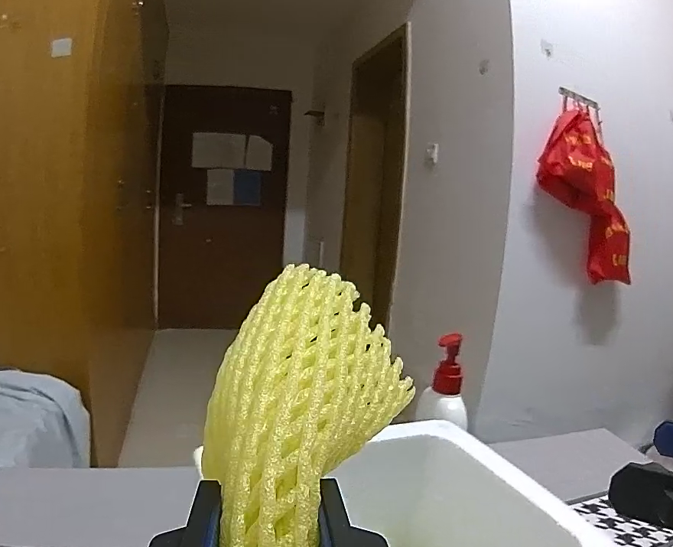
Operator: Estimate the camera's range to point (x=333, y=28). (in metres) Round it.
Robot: 3.3 meters.
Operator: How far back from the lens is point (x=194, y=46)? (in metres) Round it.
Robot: 3.5 meters.
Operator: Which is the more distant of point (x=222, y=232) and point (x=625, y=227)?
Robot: Point (x=222, y=232).
